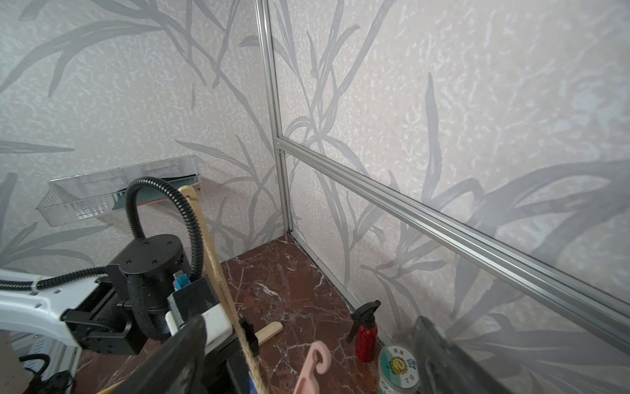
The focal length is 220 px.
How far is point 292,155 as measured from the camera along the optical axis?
0.752 meters

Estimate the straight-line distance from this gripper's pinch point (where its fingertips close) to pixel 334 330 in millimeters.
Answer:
608

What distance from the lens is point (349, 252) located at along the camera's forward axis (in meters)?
0.678

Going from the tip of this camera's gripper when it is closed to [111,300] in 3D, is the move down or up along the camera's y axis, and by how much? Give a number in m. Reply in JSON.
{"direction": "down", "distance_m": 0.062}

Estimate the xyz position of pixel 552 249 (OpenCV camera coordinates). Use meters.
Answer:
(0.303, 0.059, 0.273)

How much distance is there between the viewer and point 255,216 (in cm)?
94.8

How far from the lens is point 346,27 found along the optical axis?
445 mm

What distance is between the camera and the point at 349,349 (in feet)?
1.895

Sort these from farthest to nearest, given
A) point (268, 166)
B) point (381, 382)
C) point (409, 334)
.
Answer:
point (268, 166) → point (409, 334) → point (381, 382)

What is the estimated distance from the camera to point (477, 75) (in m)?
0.286

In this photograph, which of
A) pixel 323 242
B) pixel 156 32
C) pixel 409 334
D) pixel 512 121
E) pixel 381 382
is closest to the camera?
pixel 512 121

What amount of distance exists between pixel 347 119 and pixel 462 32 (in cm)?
25.7

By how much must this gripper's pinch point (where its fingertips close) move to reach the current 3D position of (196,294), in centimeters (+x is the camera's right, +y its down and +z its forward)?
(-8.8, 2.0, 7.9)

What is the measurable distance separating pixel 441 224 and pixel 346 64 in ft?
1.156

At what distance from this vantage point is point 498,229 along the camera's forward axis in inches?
12.47

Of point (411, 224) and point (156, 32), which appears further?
point (156, 32)

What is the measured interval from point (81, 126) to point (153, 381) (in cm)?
78.5

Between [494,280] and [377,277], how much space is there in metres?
0.284

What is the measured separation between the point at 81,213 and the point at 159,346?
390 millimetres

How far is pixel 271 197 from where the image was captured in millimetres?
956

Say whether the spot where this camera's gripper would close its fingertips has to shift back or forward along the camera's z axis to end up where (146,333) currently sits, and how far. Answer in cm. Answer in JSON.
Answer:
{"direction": "forward", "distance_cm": 14.6}

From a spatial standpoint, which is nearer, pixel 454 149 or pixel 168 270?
pixel 168 270

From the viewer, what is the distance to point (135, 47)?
1.883 feet

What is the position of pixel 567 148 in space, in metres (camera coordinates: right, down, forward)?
(0.280, -0.050, 0.238)

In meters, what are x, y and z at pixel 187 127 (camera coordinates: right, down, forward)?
(-0.381, -0.210, 0.701)

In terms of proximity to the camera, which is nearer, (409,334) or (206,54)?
(409,334)

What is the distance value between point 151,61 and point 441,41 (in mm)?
693
